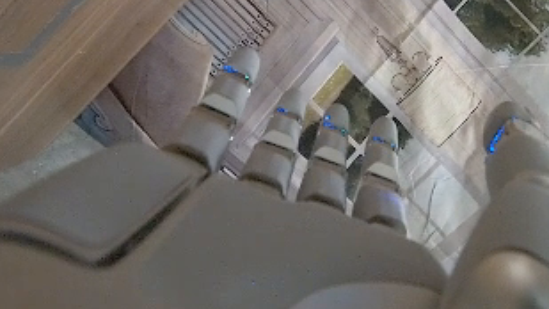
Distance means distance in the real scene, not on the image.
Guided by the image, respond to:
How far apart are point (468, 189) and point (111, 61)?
0.63 metres

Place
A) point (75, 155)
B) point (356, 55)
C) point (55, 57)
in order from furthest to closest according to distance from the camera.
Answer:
1. point (75, 155)
2. point (356, 55)
3. point (55, 57)

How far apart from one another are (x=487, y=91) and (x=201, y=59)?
1.646ft

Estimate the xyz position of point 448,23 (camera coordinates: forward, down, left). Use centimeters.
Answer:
(61.8, -20.6, -29.8)

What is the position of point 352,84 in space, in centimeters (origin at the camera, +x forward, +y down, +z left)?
(68.6, -11.7, -14.2)

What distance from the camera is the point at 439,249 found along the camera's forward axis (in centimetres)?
74.4

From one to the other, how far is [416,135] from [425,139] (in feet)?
0.06

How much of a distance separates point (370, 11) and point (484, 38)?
202 millimetres

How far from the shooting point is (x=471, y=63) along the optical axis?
629mm

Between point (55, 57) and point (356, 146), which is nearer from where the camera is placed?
point (55, 57)

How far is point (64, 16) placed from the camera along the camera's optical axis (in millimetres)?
431

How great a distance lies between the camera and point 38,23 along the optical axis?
408 millimetres

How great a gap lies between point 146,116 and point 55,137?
14.3 cm

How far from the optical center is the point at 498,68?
617 millimetres

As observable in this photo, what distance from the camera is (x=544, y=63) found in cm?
58.2

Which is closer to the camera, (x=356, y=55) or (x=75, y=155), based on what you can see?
(x=356, y=55)

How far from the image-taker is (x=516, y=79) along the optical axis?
0.61 metres

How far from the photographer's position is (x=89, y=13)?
0.46 meters

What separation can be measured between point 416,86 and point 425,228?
0.857ft

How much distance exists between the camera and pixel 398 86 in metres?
0.67

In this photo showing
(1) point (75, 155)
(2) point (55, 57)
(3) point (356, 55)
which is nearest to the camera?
(2) point (55, 57)

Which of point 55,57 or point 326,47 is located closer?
point 55,57

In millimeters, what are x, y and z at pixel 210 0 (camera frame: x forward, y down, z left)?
(675, -241, 103)
